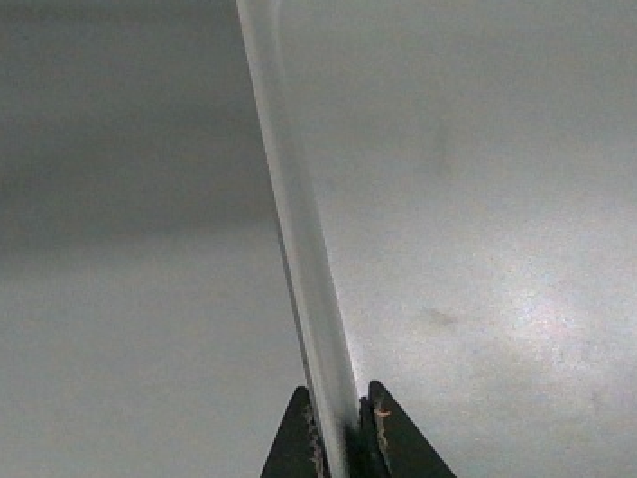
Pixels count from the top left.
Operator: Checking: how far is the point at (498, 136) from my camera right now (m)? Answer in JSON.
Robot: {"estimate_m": 0.133}
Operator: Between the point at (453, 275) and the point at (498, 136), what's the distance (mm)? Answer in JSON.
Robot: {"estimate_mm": 31}
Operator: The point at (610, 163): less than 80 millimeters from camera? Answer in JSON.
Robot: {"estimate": false}
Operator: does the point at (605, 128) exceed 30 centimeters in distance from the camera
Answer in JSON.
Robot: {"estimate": false}
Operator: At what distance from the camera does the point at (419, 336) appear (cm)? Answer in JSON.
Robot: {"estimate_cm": 11.0}
